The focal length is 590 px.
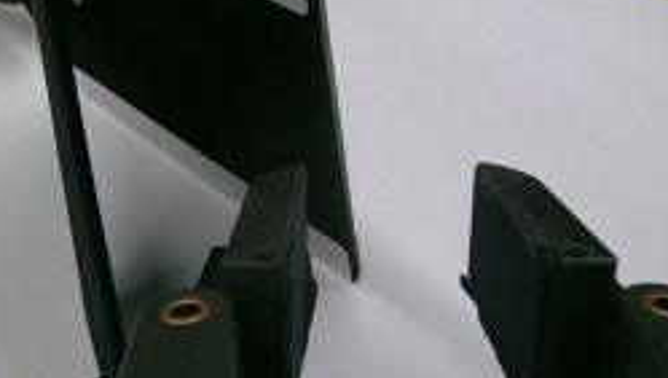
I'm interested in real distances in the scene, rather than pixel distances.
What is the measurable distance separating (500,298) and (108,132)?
8.36 inches

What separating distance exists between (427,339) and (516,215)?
130mm

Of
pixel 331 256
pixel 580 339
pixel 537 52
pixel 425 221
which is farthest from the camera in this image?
pixel 537 52

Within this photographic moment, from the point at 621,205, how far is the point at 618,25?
0.486 ft

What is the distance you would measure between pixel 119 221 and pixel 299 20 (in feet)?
0.48

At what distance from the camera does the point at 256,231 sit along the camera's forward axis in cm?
7.9

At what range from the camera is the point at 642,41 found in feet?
1.09

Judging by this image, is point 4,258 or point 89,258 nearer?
point 89,258

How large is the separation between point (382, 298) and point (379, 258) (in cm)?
1.7

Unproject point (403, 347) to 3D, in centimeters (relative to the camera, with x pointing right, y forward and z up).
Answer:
(2.4, 20.0, -5.4)

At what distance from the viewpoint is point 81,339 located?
194 mm

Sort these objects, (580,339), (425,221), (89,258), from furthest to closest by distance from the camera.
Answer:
(425,221) → (89,258) → (580,339)

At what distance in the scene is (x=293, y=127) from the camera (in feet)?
0.48

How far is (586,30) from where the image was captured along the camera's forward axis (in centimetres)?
33.6

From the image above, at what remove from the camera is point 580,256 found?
7.2cm

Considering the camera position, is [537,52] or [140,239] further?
[537,52]

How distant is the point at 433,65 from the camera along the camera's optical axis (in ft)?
1.00

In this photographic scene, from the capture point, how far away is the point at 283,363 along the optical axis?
7.4 cm

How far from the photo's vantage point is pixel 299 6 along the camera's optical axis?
10.4 centimetres

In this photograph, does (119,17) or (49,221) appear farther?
(49,221)

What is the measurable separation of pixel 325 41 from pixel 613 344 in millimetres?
70

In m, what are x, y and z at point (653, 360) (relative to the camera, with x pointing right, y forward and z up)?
(0.032, 0.059, -0.017)

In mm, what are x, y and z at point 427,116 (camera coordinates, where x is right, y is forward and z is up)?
(45, 277, 35)
